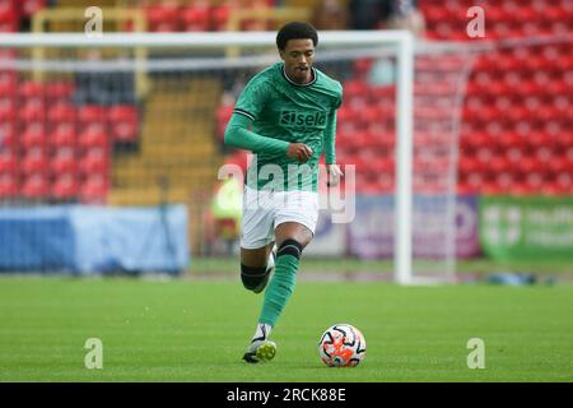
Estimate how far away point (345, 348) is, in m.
8.430
